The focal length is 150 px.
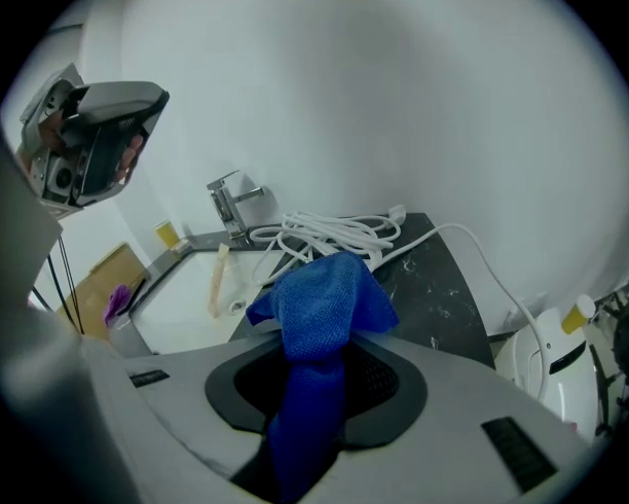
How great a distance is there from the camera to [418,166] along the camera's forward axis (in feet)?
0.900

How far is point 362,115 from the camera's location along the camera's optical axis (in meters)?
0.254

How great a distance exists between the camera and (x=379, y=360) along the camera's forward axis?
0.198 feet

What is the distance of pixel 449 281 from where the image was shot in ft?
0.527

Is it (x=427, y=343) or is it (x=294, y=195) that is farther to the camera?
(x=294, y=195)

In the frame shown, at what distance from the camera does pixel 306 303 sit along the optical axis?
3.46 inches

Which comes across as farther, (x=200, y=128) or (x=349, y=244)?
(x=200, y=128)

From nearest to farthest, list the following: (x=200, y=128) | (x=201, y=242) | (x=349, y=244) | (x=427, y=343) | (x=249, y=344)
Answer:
(x=249, y=344), (x=427, y=343), (x=349, y=244), (x=200, y=128), (x=201, y=242)

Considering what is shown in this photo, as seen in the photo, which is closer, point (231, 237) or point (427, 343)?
point (427, 343)

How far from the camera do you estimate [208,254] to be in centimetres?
49.4

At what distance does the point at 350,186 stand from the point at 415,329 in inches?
12.57

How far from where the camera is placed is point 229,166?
406 millimetres

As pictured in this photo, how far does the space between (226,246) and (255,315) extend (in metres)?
0.375

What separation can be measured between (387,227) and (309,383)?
28.5 centimetres

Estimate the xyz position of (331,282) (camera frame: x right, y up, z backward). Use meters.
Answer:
(0.011, -0.019, -0.096)

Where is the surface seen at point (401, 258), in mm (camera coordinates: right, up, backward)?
(134, -11, -220)

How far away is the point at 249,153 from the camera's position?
37.0cm

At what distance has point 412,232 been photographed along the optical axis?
260mm

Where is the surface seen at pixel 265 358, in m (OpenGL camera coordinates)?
(-0.025, -0.054, -0.068)

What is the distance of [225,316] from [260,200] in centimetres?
35.4

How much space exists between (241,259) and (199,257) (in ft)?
0.758

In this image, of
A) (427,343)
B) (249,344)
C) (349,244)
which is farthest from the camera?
(349,244)

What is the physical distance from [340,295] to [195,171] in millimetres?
657
